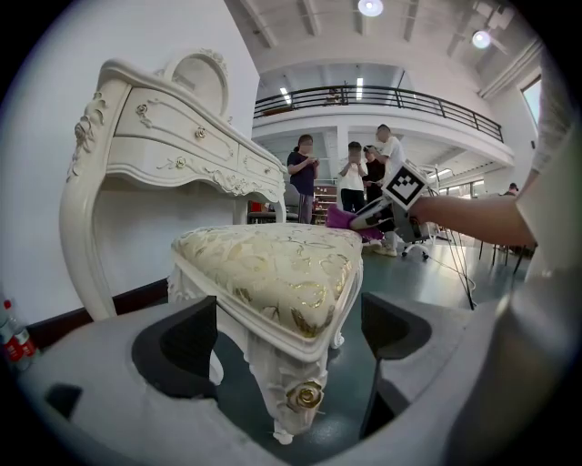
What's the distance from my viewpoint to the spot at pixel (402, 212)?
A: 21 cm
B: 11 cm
A: 21 cm
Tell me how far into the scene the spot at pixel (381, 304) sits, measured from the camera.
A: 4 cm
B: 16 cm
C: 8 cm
C: 8 cm
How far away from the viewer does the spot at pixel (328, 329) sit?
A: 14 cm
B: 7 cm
B: 7 cm
